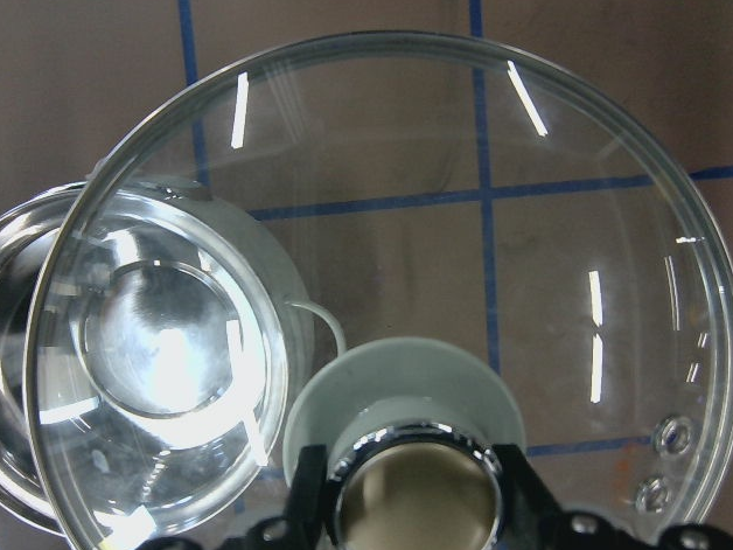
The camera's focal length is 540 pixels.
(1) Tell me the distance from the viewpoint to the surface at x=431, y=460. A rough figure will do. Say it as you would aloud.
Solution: thirteen centimetres
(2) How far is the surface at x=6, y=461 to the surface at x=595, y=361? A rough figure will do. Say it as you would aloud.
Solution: forty-six centimetres
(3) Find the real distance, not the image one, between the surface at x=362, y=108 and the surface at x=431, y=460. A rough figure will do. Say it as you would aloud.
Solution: thirty-seven centimetres
